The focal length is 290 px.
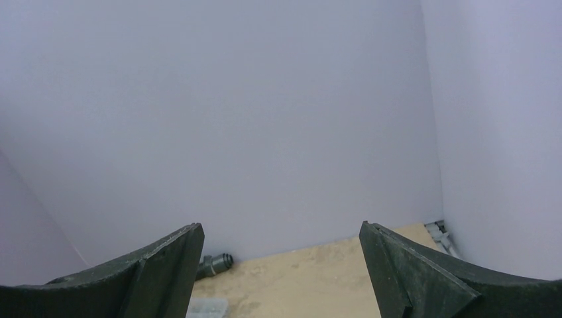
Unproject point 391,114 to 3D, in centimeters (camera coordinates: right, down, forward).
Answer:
(27.2, -12.5, 74.5)

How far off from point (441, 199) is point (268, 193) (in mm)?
512

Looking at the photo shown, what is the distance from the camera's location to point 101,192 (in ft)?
2.875

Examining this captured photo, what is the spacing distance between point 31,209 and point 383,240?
1.131 metres

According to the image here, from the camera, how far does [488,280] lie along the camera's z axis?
0.061 meters

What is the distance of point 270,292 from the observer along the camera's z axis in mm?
794

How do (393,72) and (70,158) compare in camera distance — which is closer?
(393,72)

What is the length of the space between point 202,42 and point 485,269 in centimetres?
72.6

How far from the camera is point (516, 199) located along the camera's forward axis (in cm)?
45.1

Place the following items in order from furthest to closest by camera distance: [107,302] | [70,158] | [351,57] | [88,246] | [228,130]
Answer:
1. [88,246]
2. [70,158]
3. [228,130]
4. [351,57]
5. [107,302]

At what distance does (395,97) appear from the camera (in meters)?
0.725

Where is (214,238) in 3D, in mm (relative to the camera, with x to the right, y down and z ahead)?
(-235, 245, 938)

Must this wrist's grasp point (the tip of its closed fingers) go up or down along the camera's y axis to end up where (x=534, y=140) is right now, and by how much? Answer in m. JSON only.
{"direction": "up", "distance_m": 0.056}

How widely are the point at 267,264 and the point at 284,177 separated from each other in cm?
28.4

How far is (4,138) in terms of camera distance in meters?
0.809

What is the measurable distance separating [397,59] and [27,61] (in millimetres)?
918

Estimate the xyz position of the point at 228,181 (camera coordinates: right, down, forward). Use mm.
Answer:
(-168, 55, 846)

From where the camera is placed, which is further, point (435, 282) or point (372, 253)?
point (372, 253)

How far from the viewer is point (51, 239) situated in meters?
0.912

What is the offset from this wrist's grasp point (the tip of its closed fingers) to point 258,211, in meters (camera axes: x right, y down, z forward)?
(-0.083, 0.121, 0.739)

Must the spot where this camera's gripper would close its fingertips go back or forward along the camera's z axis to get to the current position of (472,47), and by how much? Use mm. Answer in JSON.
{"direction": "forward", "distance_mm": 324}

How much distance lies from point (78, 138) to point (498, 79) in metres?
0.977

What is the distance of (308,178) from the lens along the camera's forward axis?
0.833 m

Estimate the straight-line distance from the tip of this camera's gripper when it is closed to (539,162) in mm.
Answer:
411

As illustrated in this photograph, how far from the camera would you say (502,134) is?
0.446 m

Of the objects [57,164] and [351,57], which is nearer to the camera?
[351,57]

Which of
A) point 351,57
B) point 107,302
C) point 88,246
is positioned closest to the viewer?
point 107,302
